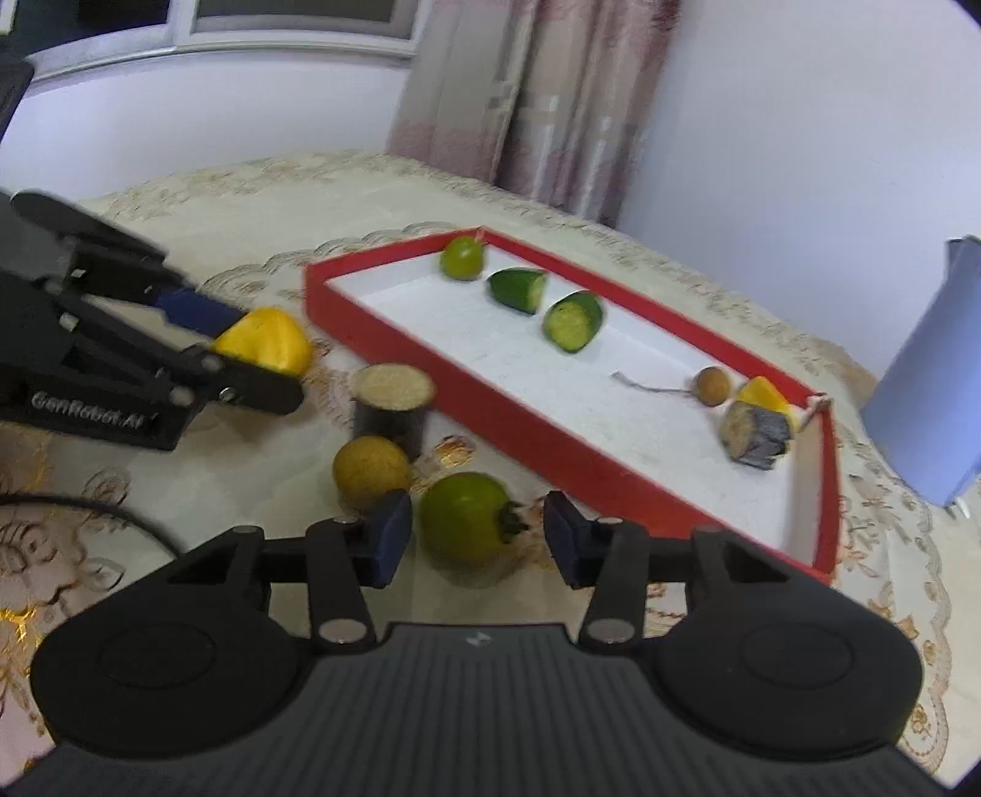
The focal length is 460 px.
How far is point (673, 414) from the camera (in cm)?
26.4
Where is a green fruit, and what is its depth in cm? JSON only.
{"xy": [466, 517], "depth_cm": 15.0}
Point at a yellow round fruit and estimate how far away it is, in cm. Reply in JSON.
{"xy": [369, 471], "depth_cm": 16.1}
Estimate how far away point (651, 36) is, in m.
0.896
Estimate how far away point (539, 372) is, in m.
0.271
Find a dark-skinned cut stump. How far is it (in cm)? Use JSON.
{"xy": [392, 408], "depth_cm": 17.7}
